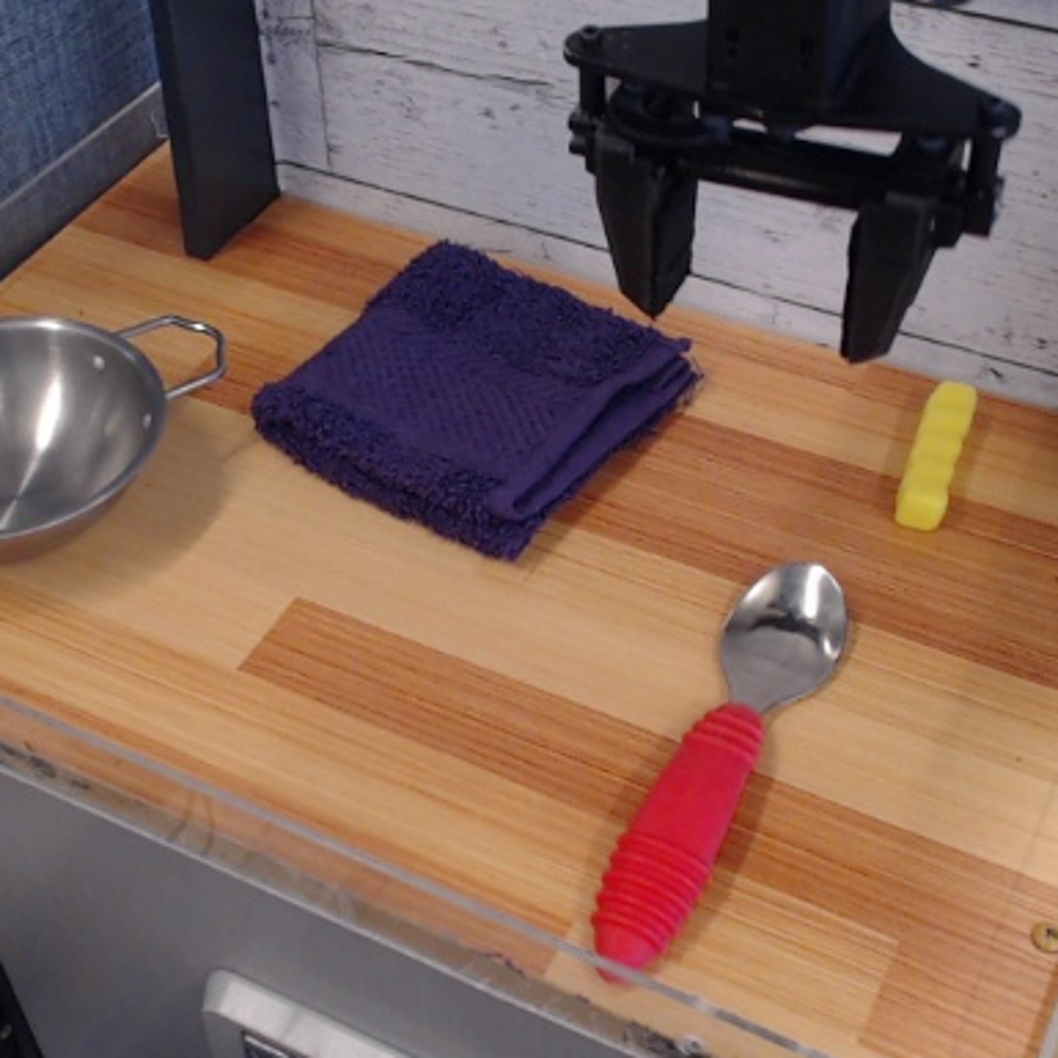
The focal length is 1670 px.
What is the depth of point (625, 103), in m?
0.385
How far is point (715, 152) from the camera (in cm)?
38.4
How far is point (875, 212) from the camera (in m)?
0.364
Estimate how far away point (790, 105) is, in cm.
35.8
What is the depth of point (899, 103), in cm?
35.7
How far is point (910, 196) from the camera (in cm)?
35.9
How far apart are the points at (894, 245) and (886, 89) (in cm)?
3.3
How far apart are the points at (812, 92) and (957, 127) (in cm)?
3.1
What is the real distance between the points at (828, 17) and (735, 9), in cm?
2.0
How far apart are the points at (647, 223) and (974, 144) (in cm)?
7.8
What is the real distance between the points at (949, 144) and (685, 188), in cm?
7.0
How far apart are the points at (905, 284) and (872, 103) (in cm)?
4.1
